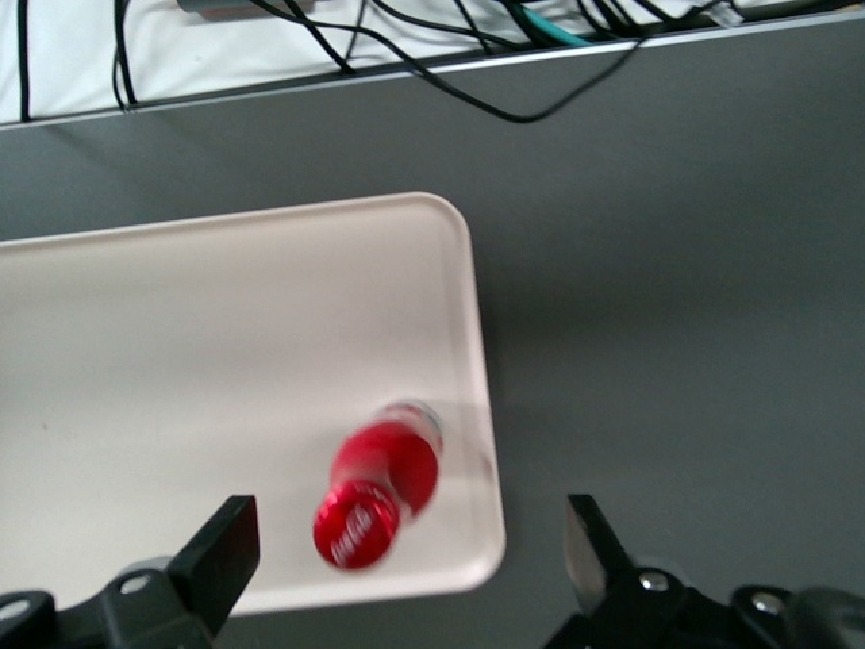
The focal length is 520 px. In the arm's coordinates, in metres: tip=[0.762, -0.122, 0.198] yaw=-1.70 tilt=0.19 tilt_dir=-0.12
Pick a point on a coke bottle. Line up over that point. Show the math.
Coke bottle: pixel (377, 492)
Where the gripper would land: (419, 452)
Gap right in the picture ≈ -0.011 m
Gap up in the picture ≈ -0.001 m
Picture right, in the arm's axes = (cos(yaw), sin(yaw)) = (cos(-1.70), sin(-1.70)) = (-0.129, -0.992)
Picture up, in the arm's axes = (-sin(yaw), cos(yaw)) = (0.992, -0.129)
Move = gap right × picture right + gap up × picture up = -0.011 × (-0.129, -0.992) + (-0.001) × (0.992, -0.129) = (0.000, 0.011) m
New position = tip + move = (0.762, -0.122) + (0.000, 0.011) = (0.762, -0.111) m
Distance to move = √(0.000² + 0.011²) = 0.011 m
Lined up before moving (within 0.02 m)? 0.011 < 0.02, so yes
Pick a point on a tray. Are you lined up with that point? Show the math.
Tray: pixel (204, 352)
Where the gripper would land: (419, 452)
Gap right in the picture ≈ -0.154 m
Gap up in the picture ≈ 0.051 m
Picture right, in the arm's axes = (cos(yaw), sin(yaw)) = (cos(-1.70), sin(-1.70)) = (-0.129, -0.992)
Picture up, in the arm's axes = (-sin(yaw), cos(yaw)) = (0.992, -0.129)
Move = gap right × picture right + gap up × picture up = -0.154 × (-0.129, -0.992) + 0.051 × (0.992, -0.129) = (0.070, 0.146) m
New position = tip + move = (0.762, -0.122) + (0.070, 0.146) = (0.832, 0.024) m
Distance to move = √(0.070² + 0.146²) = 0.162 m
Lined up (within 0.02 m)? 0.162 ≥ 0.02, so no
